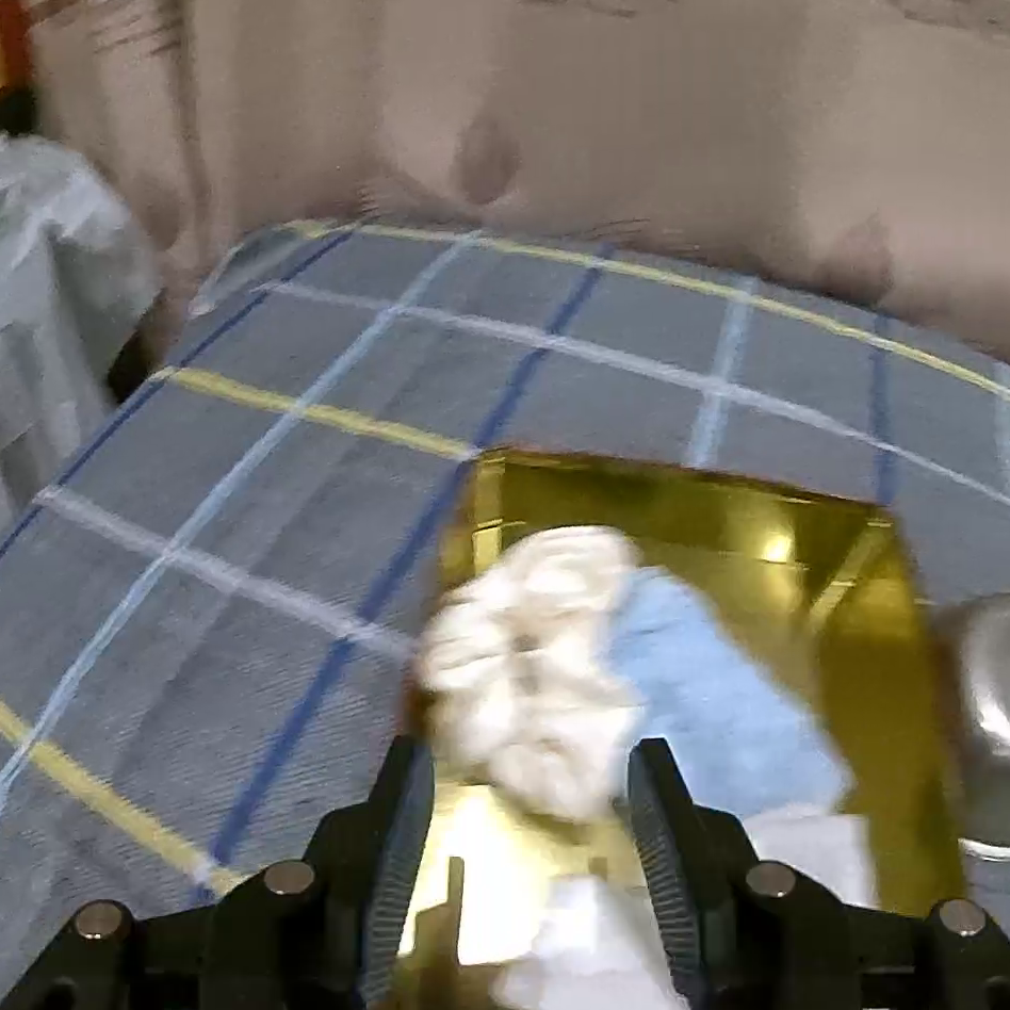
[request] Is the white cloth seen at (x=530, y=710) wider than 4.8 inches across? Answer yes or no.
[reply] No
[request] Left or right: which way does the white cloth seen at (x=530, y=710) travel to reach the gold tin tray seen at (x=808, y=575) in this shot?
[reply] Right
